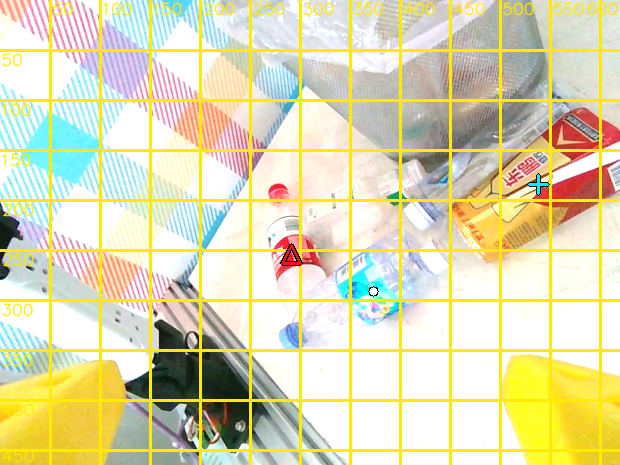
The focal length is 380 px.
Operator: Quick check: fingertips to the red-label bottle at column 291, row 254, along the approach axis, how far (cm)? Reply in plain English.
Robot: Looks like 35.3 cm.
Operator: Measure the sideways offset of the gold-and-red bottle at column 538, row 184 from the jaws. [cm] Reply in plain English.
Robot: 18.5 cm right, more or less.
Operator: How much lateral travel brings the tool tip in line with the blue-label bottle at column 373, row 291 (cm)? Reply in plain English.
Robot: Approximately 6.3 cm right.
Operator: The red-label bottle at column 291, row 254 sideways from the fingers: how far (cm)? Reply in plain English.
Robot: From here, 2.1 cm left.
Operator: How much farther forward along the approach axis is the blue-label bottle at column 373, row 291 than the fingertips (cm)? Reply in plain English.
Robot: Approx. 23.9 cm.
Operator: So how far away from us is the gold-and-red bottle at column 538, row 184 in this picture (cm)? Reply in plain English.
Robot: Approximately 30.4 cm.
